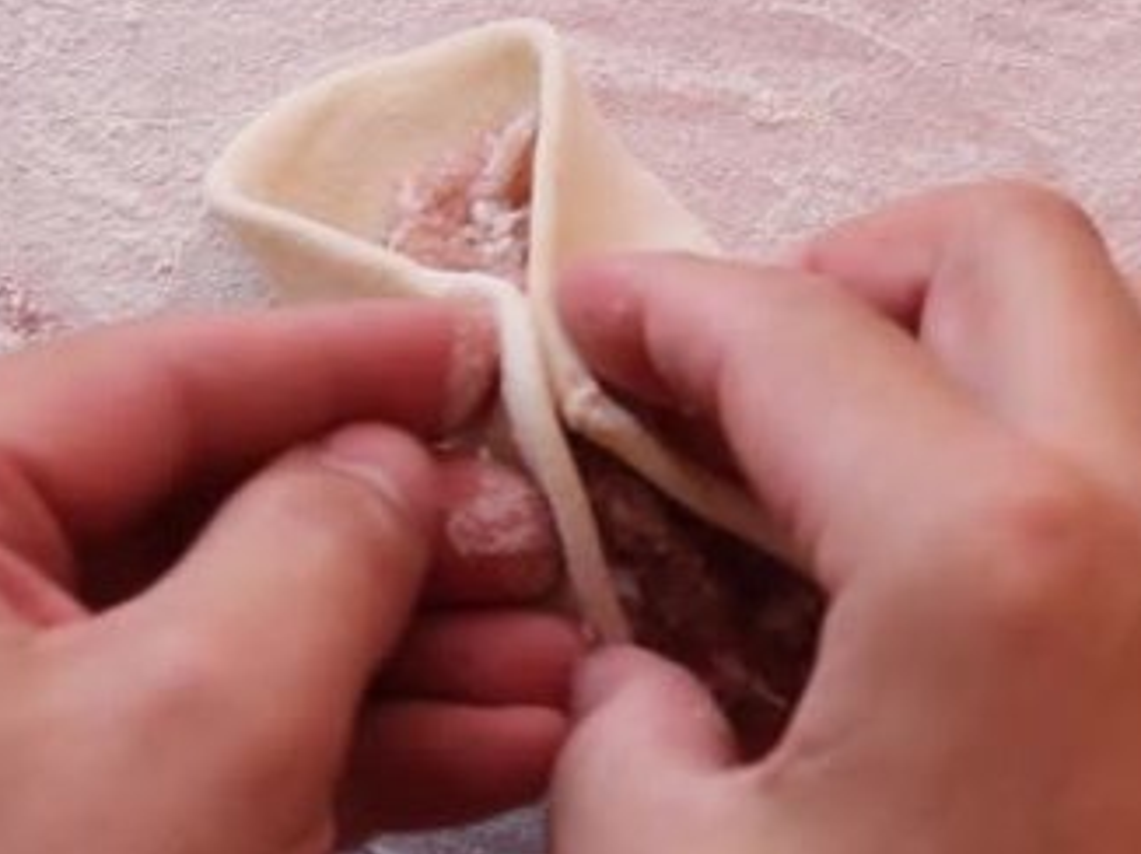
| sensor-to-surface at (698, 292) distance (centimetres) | 43.2 |
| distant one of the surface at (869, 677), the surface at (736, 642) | surface at (736, 642) |
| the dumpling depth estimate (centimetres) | 48.6 |
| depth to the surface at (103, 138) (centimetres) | 51.5 |
